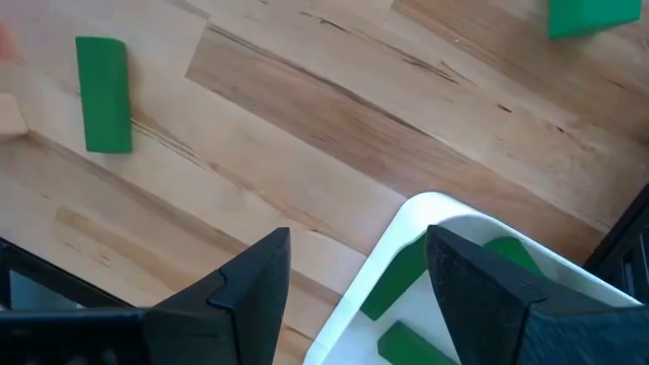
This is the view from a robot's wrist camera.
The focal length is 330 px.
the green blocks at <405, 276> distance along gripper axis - 0.086 metres
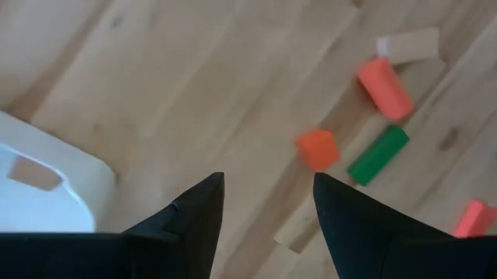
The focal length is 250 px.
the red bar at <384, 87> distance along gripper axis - 0.156 metres
